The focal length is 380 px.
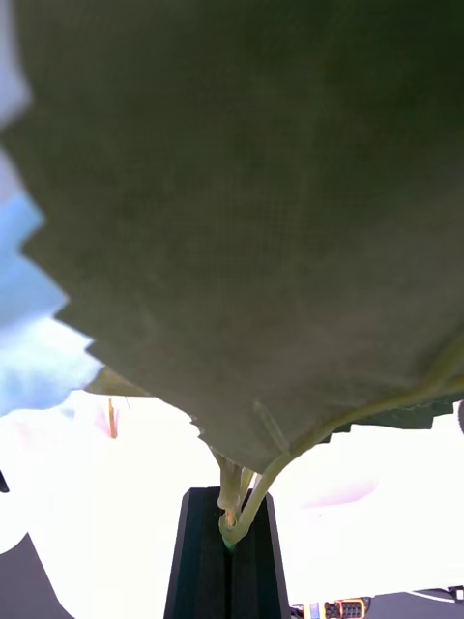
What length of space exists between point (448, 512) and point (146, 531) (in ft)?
1.016

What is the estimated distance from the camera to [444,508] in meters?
0.364

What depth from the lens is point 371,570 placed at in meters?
0.388

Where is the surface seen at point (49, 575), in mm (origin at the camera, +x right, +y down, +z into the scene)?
(-212, 314, 442)

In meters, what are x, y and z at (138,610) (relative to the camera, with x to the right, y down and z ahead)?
(-0.106, 0.350, 0.436)

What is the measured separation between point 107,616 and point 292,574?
229mm

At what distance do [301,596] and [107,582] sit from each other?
0.220m

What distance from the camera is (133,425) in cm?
35.2

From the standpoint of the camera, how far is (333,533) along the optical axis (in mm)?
384

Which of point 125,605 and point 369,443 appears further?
point 125,605

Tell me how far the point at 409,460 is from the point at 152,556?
0.965 ft

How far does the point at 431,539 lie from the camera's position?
0.373m

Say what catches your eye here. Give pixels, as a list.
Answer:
- pale green stem [237, 504]
- large leaf [251, 213]

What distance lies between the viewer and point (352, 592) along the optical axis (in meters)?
0.397

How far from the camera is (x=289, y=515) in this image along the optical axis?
38.7cm

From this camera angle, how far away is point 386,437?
1.171 feet
